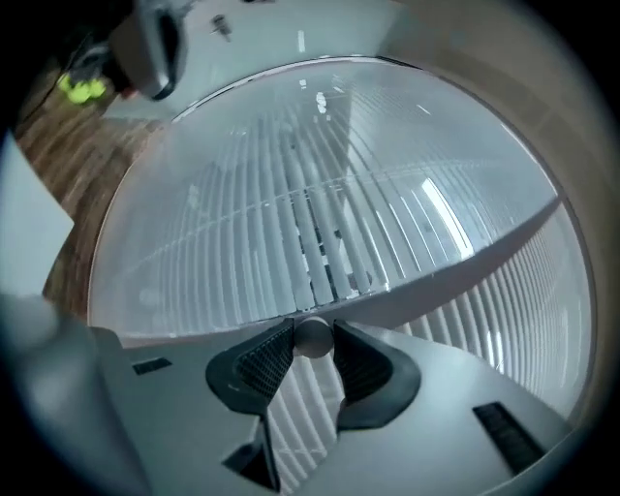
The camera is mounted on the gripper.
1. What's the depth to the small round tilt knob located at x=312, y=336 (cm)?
10.0 centimetres
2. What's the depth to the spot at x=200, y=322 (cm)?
14.4 centimetres
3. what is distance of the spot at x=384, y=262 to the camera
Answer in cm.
14.3 centimetres
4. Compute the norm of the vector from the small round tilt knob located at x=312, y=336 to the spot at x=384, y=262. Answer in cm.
10.0 centimetres
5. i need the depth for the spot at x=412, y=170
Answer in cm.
18.5 centimetres
